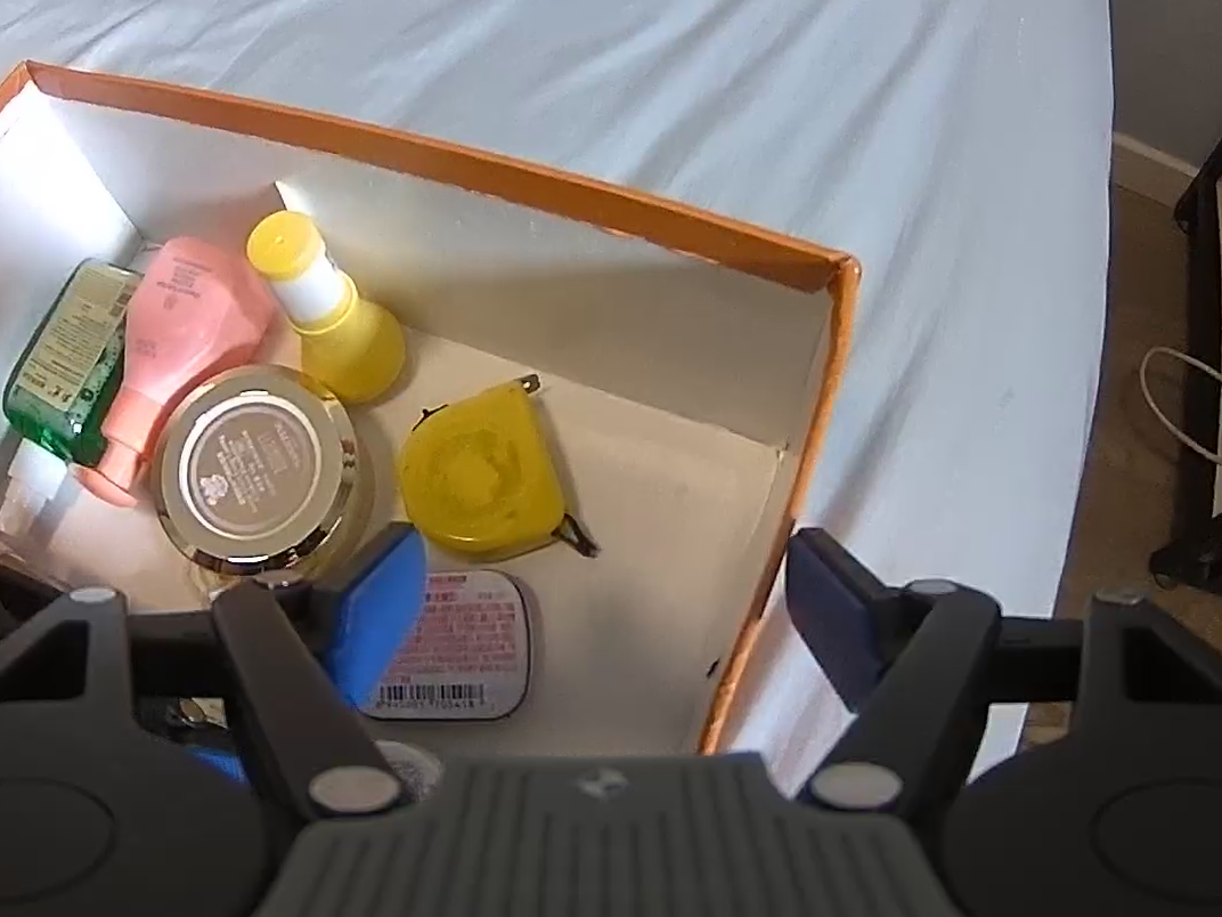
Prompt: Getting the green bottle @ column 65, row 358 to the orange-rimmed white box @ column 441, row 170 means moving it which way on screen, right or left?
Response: Right.

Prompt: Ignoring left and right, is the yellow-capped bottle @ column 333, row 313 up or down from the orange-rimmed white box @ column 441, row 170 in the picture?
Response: Down.

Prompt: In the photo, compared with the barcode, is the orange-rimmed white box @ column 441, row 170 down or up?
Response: Up.

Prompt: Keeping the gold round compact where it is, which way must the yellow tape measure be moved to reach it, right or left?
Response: Left.

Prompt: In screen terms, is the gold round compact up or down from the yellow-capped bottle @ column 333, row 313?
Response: Down.

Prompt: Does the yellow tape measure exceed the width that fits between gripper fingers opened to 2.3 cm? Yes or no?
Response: Yes.

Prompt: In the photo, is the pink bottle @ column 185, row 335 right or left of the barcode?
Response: Left.

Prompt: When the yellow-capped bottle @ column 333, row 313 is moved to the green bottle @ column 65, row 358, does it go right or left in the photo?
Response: Left.

